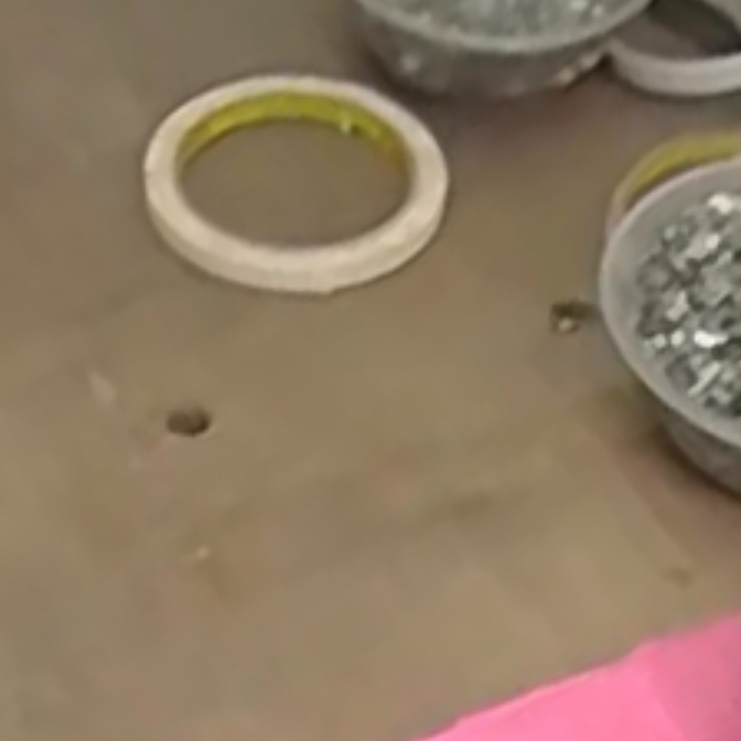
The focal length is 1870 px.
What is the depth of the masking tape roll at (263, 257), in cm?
61.6
